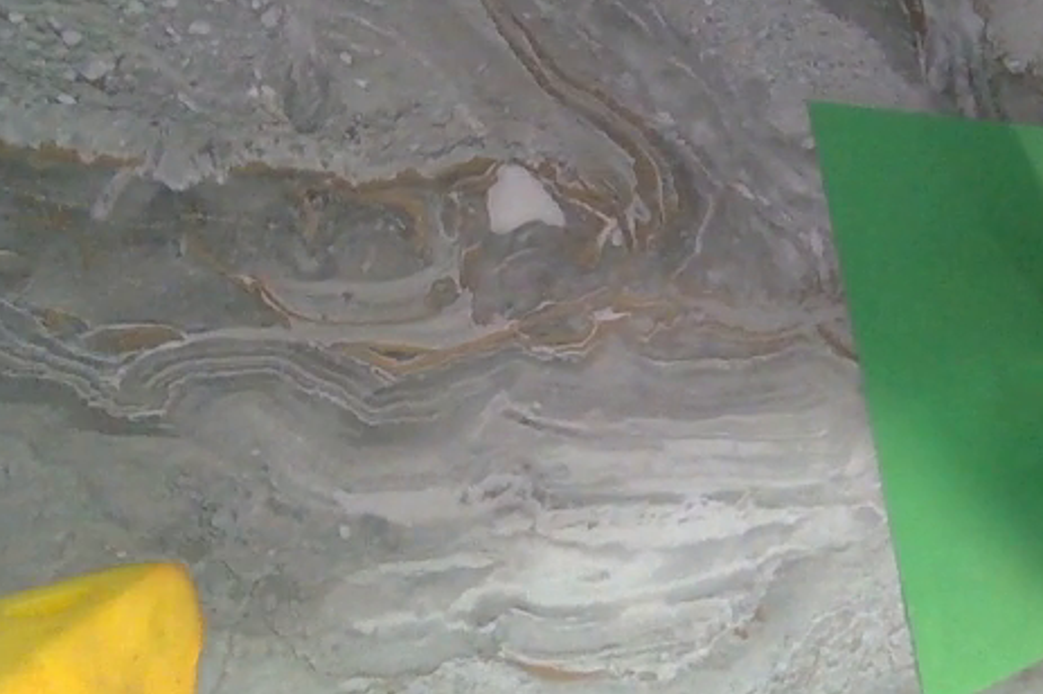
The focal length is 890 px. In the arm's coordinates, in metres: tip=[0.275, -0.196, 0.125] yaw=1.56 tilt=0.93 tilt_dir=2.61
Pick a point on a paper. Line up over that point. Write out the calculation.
Paper: at (1026, 467)
Spot straight below the gripper: (336, 588)
Gap right in the picture ≈ 0.244 m
Gap up in the picture ≈ 0.040 m
Picture right, in the arm's axes = (cos(yaw), sin(yaw)) = (cos(1.56), sin(1.56)) = (0.011, 1.000)
Picture up, in the arm's axes = (-sin(yaw), cos(yaw)) = (-1.000, 0.011)
Move = gap right × picture right + gap up × picture up = 0.244 × (0.011, 1.000) + 0.040 × (-1.000, 0.011) = (-0.037, 0.244) m
New position = tip + move = (0.275, -0.196) + (-0.037, 0.244) = (0.238, 0.048) m
Distance to move = √((-0.037)² + 0.244²) = 0.247 m
Already lined up (within 0.02 m)? 0.247 ≥ 0.02, so no
